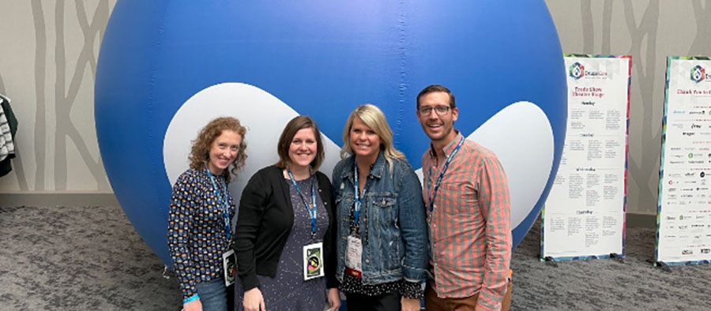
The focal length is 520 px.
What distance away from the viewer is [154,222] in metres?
1.93

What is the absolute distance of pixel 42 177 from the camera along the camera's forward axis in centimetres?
450

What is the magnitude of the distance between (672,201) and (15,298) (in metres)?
3.56

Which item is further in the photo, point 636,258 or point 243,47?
point 636,258

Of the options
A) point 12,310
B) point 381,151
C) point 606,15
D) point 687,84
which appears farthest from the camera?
point 606,15

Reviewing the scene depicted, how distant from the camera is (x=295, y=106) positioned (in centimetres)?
163

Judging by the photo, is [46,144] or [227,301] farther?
[46,144]

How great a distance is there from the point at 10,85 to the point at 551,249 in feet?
14.6

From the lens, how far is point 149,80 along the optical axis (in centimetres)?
178

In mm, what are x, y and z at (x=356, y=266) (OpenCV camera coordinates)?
(3, 317, 1483)

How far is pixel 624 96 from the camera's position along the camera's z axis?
313 centimetres

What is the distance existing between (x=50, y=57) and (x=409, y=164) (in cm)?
402

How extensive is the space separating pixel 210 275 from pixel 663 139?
8.80 feet

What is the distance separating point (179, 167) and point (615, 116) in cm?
258

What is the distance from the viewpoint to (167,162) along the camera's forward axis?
5.87 feet

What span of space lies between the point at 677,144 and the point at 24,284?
3.67m

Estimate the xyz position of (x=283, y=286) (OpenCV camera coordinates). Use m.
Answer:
(-0.21, 0.38, 1.52)

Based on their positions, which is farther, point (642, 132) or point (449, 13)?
point (642, 132)

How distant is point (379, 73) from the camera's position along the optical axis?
1.63 meters

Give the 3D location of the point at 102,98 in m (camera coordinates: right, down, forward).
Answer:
(-1.01, -0.23, 2.06)

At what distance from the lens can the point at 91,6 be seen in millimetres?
4340

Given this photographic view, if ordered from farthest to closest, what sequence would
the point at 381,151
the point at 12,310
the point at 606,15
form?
the point at 606,15 > the point at 12,310 > the point at 381,151

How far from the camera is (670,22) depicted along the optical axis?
3844 mm
